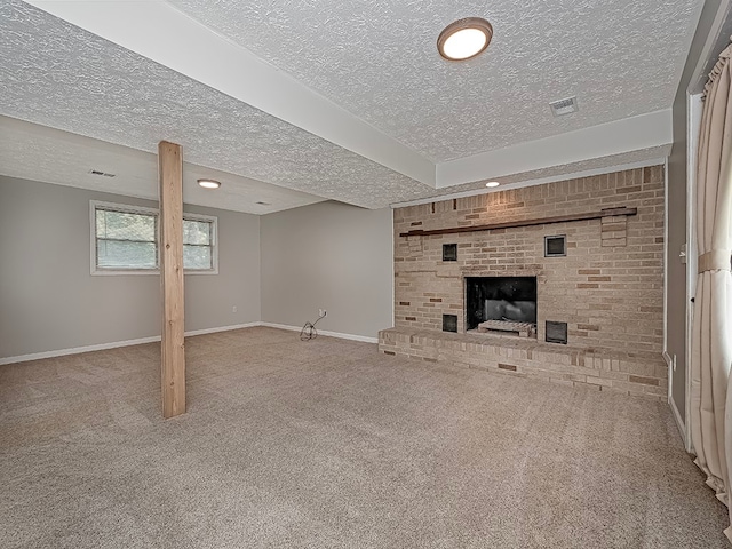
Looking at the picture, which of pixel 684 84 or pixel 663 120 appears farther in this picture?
pixel 663 120

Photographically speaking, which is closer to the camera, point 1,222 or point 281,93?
point 281,93

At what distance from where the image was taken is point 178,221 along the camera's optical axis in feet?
8.71

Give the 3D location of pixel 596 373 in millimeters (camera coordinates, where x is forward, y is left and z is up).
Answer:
(3154, -2225, -955)

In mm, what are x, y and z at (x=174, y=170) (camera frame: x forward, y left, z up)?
(2625, 1539, 832)

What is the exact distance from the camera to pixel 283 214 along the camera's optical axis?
676cm

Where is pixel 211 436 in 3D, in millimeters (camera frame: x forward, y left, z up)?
(2287, 1085, -1133)

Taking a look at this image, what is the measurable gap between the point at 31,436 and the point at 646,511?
147 inches

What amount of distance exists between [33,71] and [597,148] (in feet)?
13.3

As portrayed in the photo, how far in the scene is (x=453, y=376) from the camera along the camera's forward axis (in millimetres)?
3553

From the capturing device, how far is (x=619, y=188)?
11.2 feet

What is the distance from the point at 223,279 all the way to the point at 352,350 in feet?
11.2

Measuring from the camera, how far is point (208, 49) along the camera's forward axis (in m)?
1.81

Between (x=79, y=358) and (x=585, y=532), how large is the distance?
5.68 meters

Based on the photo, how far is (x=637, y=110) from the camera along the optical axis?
8.83 ft

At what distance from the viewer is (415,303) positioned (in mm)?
4844

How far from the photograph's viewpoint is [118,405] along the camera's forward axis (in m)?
2.83

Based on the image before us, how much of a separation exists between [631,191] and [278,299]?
233 inches

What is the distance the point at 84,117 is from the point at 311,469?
2.73m

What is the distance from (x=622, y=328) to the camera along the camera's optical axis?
337cm

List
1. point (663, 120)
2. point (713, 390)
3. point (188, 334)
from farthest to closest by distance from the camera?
1. point (188, 334)
2. point (663, 120)
3. point (713, 390)

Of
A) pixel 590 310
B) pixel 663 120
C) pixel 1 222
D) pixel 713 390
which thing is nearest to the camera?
pixel 713 390

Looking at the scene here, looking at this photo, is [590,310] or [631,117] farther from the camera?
[590,310]
